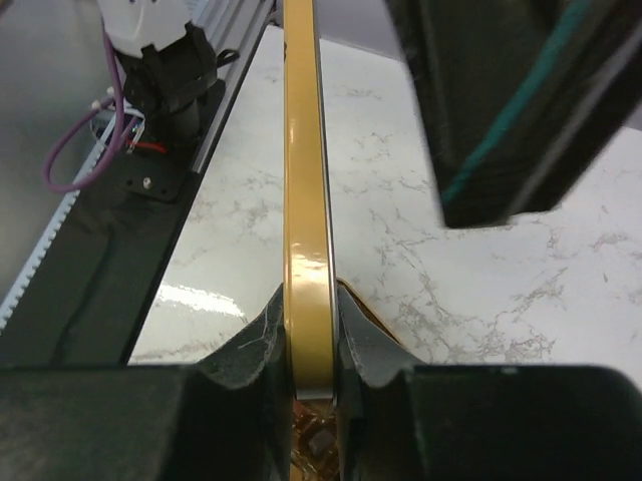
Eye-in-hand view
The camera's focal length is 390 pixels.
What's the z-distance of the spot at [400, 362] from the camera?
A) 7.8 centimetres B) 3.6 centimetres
A)
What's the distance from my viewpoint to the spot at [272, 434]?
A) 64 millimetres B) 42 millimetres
A)
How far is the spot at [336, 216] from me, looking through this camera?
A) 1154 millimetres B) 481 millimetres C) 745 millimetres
B)
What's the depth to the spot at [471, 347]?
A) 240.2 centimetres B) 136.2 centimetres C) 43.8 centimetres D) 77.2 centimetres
C)
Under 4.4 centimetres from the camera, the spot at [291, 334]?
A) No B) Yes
A)
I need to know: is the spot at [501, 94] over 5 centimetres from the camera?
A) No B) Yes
B)
